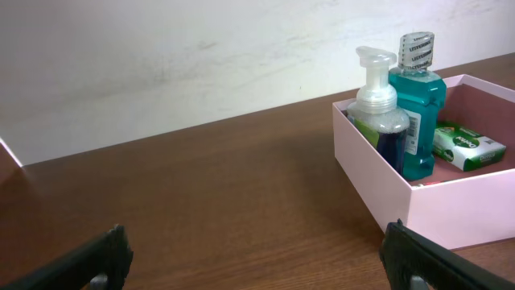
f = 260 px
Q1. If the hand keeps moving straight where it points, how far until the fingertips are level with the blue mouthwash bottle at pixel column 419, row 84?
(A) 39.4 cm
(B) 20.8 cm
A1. (B) 20.8 cm

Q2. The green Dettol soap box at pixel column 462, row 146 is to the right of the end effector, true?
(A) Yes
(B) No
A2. (A) Yes

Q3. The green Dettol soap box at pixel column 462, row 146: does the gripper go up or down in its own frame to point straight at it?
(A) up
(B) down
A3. (B) down

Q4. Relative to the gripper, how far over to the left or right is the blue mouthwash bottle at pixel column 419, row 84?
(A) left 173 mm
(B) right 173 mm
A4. (B) right 173 mm

